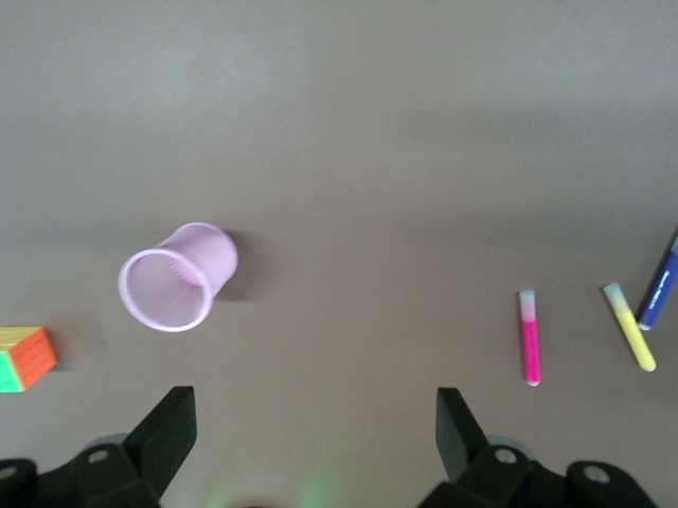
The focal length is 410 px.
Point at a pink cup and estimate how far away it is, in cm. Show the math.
Pixel: (171, 283)
Endpoints: (129, 311), (235, 248)
Apparent span = √((235 - 129)² + (311 - 248)²) = 123 px
True span ≈ 12.7 cm
Distance = focal length · true span / apparent span = 410 · 12.7 / 123 = 42.3 cm
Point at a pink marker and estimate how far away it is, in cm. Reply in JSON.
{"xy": [528, 309], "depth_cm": 48.0}
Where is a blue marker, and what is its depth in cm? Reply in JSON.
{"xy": [650, 309], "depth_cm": 46.6}
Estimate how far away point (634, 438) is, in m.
0.551
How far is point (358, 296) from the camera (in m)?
0.495
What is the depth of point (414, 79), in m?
0.401
